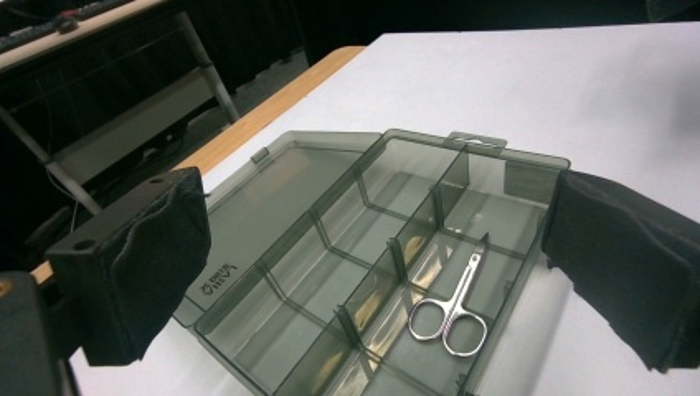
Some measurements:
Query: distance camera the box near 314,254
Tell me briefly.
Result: Estimated at 251 mm.
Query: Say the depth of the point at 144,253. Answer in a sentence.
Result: The point at 144,253 sits about 69 mm away.
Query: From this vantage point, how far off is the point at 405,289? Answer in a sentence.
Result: The depth is 219 mm.
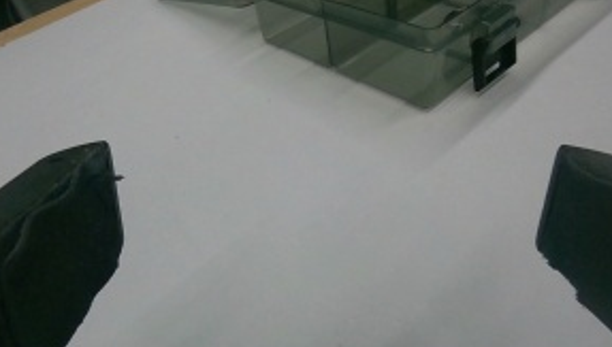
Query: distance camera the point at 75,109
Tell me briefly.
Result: Estimated at 268 mm.
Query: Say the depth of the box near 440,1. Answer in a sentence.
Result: The box near 440,1 sits about 289 mm away.
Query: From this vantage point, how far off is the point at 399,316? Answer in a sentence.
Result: The depth is 142 mm.
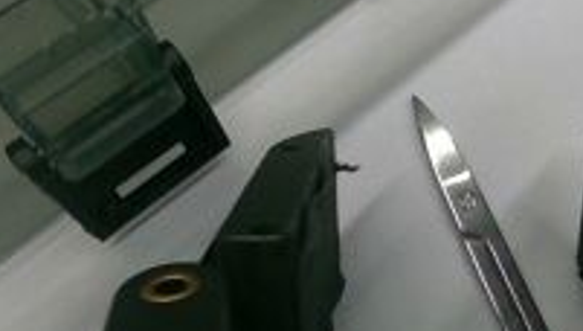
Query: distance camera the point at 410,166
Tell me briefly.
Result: Estimated at 113 mm.
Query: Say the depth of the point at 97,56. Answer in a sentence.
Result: The point at 97,56 sits about 92 mm away.
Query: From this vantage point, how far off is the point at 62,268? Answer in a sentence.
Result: The depth is 115 mm.
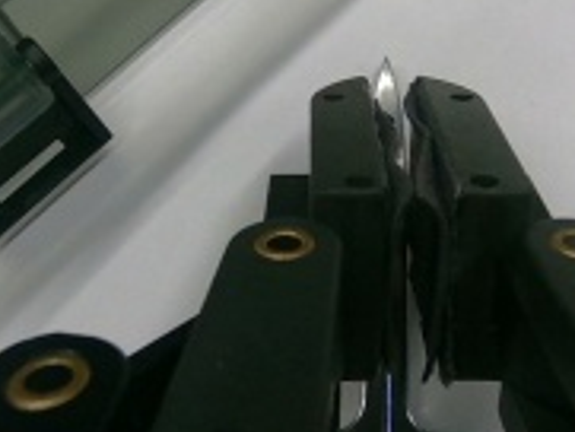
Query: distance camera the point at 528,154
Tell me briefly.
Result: Estimated at 110 mm.
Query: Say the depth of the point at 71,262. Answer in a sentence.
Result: The point at 71,262 sits about 114 mm away.
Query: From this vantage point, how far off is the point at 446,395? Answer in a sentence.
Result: The depth is 89 mm.
